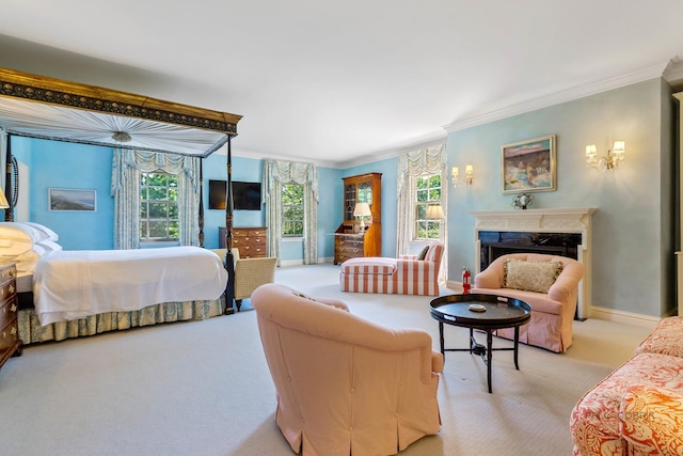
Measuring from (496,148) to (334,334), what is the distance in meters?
4.62

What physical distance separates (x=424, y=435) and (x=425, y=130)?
17.2ft

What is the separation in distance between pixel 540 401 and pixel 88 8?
435 cm

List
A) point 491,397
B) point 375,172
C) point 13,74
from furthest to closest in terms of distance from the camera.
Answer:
point 375,172 → point 13,74 → point 491,397

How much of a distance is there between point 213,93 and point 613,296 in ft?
18.3

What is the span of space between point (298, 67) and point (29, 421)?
3573 mm

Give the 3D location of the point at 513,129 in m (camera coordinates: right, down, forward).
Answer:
(2.53, -1.44, 4.79)

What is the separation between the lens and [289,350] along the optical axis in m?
1.53

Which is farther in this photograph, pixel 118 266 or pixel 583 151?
pixel 583 151

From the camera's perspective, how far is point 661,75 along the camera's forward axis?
3.57 meters

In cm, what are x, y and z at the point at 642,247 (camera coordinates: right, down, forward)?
(341, 22, 369)

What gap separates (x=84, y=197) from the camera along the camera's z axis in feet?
20.0

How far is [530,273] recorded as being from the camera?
3.38 m

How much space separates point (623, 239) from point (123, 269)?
5.66 metres

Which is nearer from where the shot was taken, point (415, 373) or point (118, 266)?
point (415, 373)

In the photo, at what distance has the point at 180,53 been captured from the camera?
3.24m

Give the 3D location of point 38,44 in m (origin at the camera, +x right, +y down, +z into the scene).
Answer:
(-2.81, -1.70, 3.03)

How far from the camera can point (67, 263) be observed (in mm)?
3232

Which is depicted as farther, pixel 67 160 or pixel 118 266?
pixel 67 160

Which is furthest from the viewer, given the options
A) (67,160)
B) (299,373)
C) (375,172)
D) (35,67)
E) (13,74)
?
(375,172)

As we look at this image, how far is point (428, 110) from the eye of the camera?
4.88 metres

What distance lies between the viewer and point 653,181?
3615mm

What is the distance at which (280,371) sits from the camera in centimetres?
165
